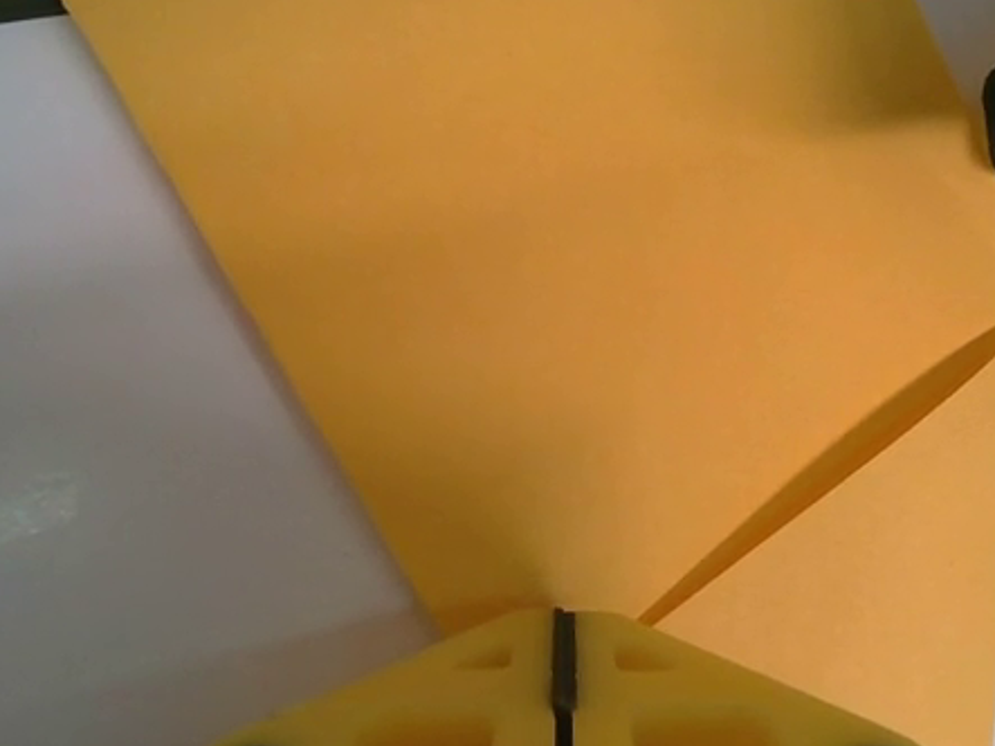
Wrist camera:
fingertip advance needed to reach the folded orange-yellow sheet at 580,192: 33 mm
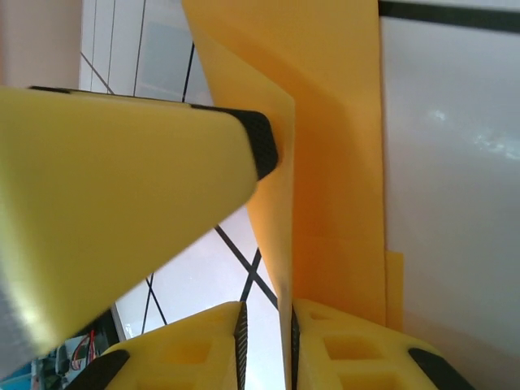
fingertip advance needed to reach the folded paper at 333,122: 27 mm
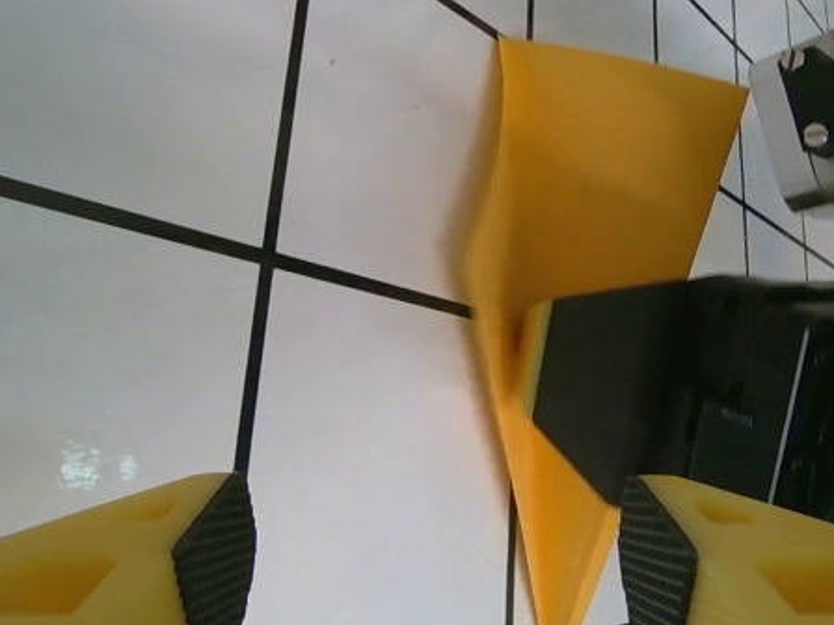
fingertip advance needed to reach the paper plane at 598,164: 147 mm
